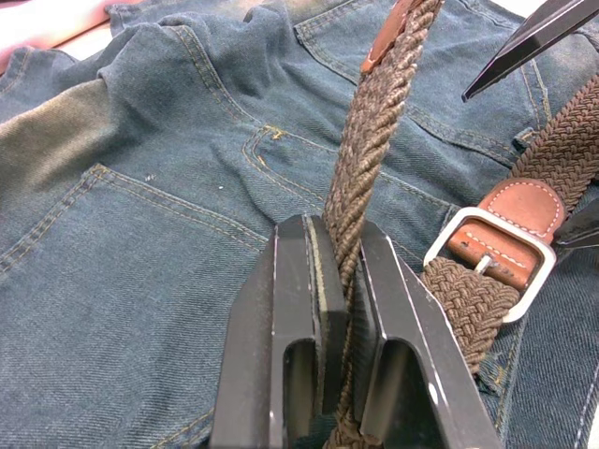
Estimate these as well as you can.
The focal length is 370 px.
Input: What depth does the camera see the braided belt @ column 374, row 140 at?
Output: 6.9 centimetres
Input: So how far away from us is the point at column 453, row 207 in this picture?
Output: 18.4 centimetres
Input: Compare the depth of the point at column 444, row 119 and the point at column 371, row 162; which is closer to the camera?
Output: the point at column 371, row 162
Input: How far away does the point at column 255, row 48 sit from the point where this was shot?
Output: 27.0 centimetres
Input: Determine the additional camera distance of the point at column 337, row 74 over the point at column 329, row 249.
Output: 20.9 centimetres
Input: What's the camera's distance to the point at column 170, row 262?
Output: 19.0 centimetres
